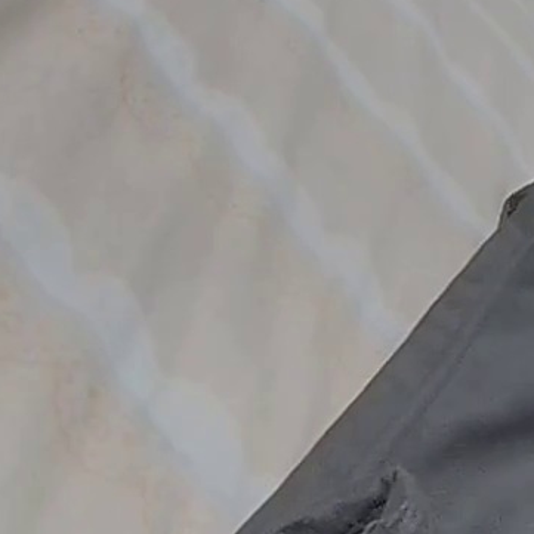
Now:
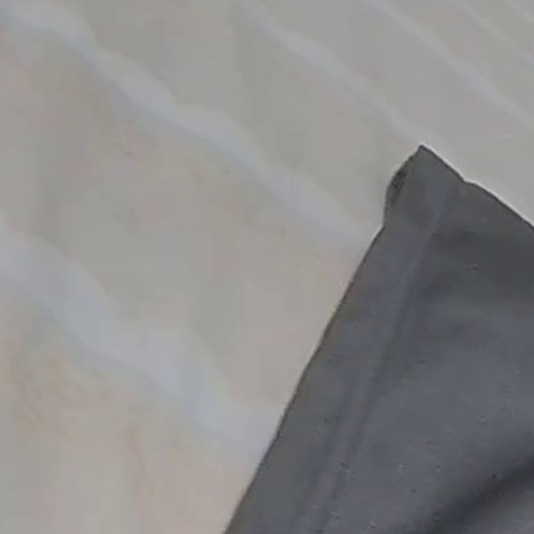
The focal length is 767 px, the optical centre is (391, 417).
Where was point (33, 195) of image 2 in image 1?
[280, 130]
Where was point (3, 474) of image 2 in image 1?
[245, 297]
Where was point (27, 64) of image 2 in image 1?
[281, 36]
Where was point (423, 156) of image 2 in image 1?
out of view
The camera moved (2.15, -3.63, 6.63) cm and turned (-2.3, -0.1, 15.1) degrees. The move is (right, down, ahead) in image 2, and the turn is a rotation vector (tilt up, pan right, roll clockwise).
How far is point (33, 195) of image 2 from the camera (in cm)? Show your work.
Same point in image 1: (280, 130)
Lens distortion: too large to triangulate
Depth by eye ≈ 15.5 cm
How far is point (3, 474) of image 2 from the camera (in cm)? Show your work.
Same point in image 1: (245, 297)
Lens distortion: too large to triangulate
Depth by eye ≈ 12.1 cm
